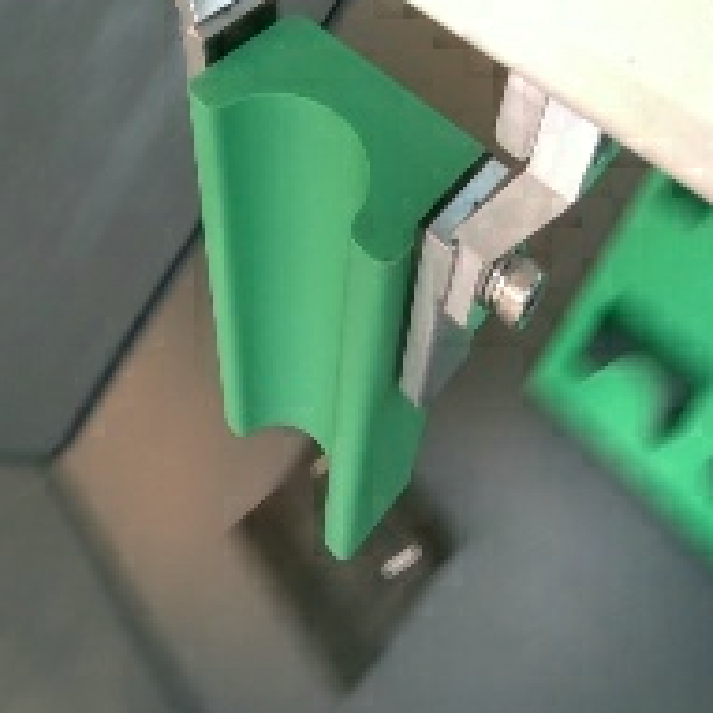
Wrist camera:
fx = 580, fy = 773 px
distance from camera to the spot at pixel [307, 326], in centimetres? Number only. 16.8
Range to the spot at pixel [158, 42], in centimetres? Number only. 44.0
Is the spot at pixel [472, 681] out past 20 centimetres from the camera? yes
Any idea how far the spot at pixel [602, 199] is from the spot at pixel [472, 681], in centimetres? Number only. 25.8
